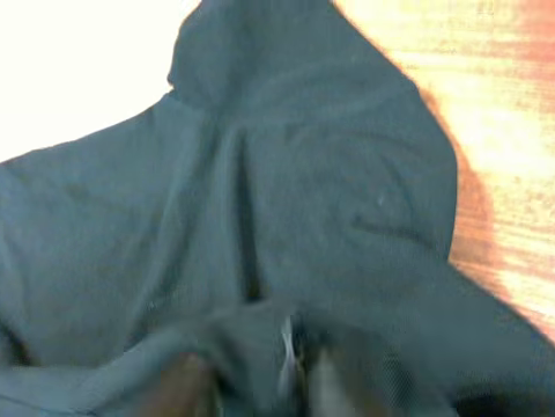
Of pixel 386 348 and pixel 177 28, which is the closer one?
pixel 386 348

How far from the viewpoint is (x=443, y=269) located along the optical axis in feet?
0.67

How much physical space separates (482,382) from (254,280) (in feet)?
0.44

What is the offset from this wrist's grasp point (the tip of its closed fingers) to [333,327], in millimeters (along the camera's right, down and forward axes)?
(34, 33, 119)

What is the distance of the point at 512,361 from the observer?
17.9 cm

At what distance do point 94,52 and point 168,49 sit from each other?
0.321 ft

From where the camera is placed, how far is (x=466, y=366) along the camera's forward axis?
0.18 meters

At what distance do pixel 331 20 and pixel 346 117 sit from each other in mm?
88

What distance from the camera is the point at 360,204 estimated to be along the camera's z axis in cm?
23.2

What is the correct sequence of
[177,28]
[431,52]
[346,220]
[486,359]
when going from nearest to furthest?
1. [486,359]
2. [346,220]
3. [431,52]
4. [177,28]

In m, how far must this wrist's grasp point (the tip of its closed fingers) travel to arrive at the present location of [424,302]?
0.14

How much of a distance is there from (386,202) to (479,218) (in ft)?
0.17

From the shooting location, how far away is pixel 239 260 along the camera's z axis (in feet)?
0.81

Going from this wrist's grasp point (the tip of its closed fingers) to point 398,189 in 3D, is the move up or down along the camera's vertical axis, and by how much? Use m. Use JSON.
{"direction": "up", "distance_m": 0.046}

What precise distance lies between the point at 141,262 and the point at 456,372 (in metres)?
0.21

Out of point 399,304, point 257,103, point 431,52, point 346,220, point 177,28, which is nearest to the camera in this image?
point 399,304

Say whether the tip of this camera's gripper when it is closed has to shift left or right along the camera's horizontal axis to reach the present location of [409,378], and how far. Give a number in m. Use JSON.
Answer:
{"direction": "right", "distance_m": 0.070}

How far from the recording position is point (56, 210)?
321mm

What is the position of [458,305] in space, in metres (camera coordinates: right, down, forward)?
(0.093, 0.050, 0.195)

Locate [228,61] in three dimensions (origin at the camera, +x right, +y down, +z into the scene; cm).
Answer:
(-3.9, -11.6, 29.6)

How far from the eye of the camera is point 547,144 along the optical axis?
0.21m

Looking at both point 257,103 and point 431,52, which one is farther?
point 257,103

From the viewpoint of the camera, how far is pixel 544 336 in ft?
0.59

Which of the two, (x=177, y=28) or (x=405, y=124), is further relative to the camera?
(x=177, y=28)

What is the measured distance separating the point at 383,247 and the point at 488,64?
0.14m

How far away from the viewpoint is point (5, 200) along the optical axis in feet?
1.14

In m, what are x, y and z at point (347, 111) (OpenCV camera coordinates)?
(0.047, -0.066, 0.256)
